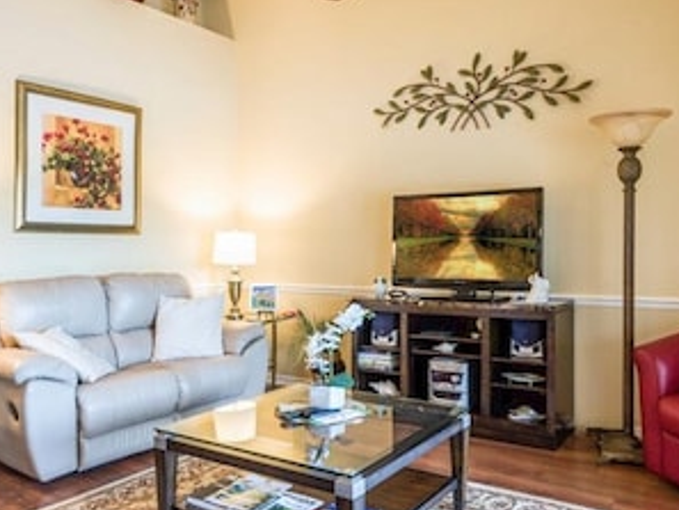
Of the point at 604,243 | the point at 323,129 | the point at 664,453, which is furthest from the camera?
the point at 323,129

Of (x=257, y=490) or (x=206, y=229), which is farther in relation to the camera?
(x=206, y=229)

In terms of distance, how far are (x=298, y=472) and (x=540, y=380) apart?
217 cm

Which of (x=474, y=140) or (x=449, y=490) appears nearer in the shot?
(x=449, y=490)

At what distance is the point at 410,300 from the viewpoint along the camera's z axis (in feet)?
13.8

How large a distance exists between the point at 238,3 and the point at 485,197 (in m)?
2.68

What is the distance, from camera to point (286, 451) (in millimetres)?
2306

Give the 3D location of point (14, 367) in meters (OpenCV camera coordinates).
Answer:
(-1.50, 0.52, 3.01)

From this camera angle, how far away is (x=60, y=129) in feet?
13.4

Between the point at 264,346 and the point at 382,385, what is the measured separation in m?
0.83

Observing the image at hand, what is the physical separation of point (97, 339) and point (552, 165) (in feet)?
9.90

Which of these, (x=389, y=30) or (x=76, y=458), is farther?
(x=389, y=30)

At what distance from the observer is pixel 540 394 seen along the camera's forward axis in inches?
156

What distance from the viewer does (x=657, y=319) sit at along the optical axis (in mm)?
3930

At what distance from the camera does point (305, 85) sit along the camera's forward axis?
16.7ft

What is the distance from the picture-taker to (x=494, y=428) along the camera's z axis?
154 inches

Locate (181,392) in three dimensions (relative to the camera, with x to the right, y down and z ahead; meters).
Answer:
(-0.87, 0.76, 3.59)

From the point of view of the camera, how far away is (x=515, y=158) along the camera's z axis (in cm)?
431

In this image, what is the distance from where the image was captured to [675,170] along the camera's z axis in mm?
3874

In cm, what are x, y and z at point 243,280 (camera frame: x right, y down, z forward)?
(-79, 21, 541)

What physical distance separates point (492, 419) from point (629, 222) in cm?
138

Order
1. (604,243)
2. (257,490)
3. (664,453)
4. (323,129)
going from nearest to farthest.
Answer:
(257,490) < (664,453) < (604,243) < (323,129)

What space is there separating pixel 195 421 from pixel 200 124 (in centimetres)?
300
